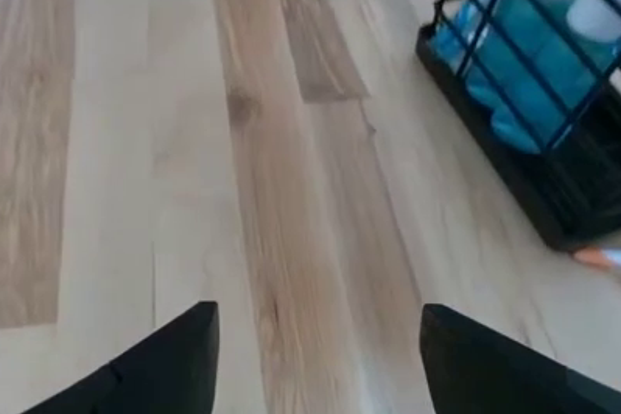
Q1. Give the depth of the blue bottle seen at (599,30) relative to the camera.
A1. 198 millimetres

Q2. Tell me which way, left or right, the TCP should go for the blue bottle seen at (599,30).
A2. right

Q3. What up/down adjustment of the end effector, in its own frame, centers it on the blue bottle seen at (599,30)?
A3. up by 63 millimetres

